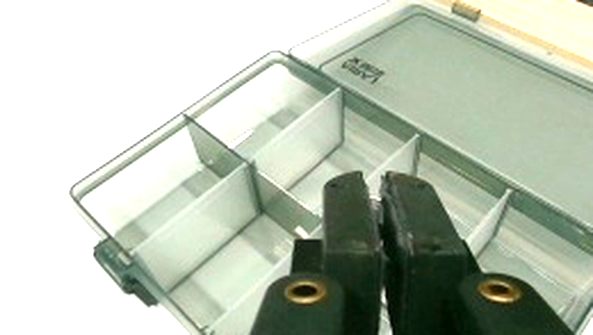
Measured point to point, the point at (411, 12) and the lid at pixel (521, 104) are 103 mm apart.
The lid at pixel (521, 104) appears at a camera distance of 282 mm.
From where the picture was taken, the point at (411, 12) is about 338 mm away.
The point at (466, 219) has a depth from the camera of 237 mm.
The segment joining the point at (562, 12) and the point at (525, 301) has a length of 390 mm.
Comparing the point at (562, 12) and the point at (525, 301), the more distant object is the point at (562, 12).
